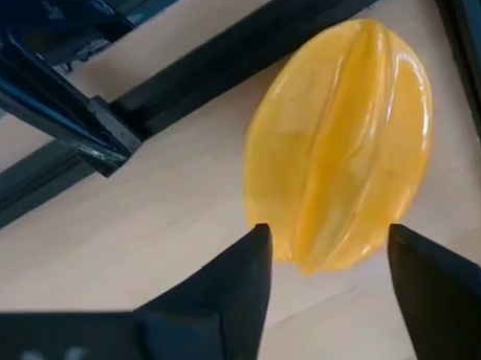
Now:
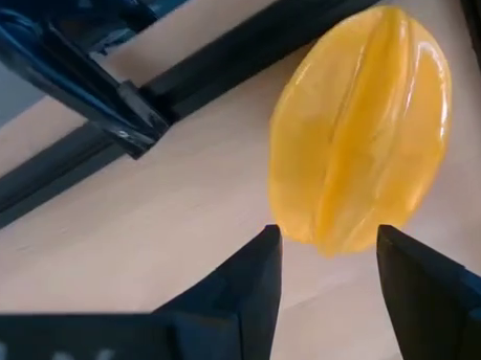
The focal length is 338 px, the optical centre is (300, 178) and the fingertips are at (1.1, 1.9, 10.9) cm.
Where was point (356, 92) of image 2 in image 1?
[335, 105]
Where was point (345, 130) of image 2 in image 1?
[323, 144]
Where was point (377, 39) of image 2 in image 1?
[355, 52]
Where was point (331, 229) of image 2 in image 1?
[312, 246]
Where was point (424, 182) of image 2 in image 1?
[406, 198]
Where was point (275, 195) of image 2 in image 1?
[252, 211]
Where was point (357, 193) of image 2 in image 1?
[338, 208]
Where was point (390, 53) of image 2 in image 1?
[368, 66]
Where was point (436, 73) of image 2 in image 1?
[416, 86]
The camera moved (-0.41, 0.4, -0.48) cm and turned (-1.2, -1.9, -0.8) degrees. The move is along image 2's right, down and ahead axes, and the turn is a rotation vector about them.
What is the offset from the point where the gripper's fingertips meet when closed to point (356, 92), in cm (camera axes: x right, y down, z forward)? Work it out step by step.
Same point in image 1: (335, 105)
Lens distortion: small
Without the rotation = (335, 105) rotated by (1.2, 1.9, 0.8) degrees = (348, 98)
Parallax in x = 348 - 356 = -8 px, too small to triangulate
Depth by eye ~ 12.0 cm
Right of the camera = (x - centre x) * depth / focal length = (356 - 300) * 12.0 / 338 = 2.0 cm
Down from the camera = (y - centre y) * depth / focal length = (92 - 178) * 12.0 / 338 = -3.1 cm
Offset = (right, down, depth) - fingertips = (2.0, -3.1, 12.0) - (1.1, 1.9, 10.9) = (0.9, -5.0, 1.1) cm
If I closed now, would that point be between the fingertips? no
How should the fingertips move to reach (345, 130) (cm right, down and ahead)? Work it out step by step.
Same point in image 1: (323, 144)
Lens distortion: small
Without the rotation = (323, 144) rotated by (1.2, 1.9, 0.8) degrees = (335, 137)
Parallax in x = 335 - 345 = -10 px
Pixels from centre = 335 - 300 = 35 px
Depth = (focal length * move right - pixels from centre * move ahead) / parallax = (338 * (-0.41) - 35 * (-0.48)) / (-10) = (-138.58 - (-16.8)) / (-10) = -121.78 / (-10) = 12.2 cm
Right of the camera = (x - centre x) * depth / focal length = (345 - 300) * 12.2 / 338 = 1.6 cm
Down from the camera = (y - centre y) * depth / focal length = (130 - 178) * 12.2 / 338 = -1.7 cm
Offset = (right, down, depth) - fingertips = (1.6, -1.7, 12.2) - (1.1, 1.9, 10.9) = (0.5, -3.6, 1.3) cm
If I closed now, would that point be between the fingertips? no
